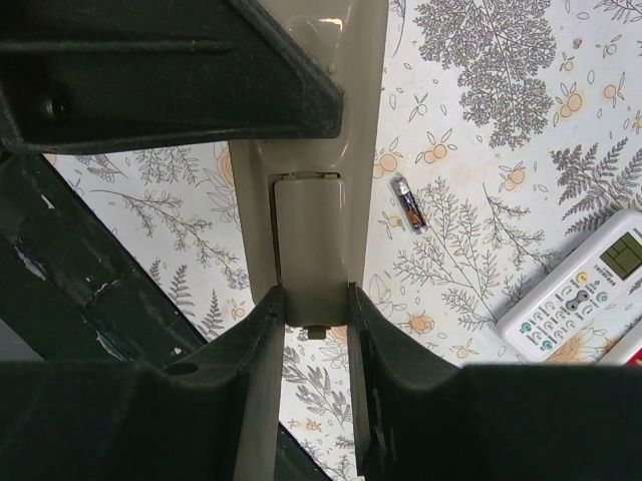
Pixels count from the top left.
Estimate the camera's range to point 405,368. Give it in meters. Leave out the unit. 0.07
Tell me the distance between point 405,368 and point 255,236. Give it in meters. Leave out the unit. 0.08
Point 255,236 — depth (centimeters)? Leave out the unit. 14
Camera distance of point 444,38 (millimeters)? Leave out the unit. 252
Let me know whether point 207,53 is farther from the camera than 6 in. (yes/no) No.
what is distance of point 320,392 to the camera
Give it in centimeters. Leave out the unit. 34
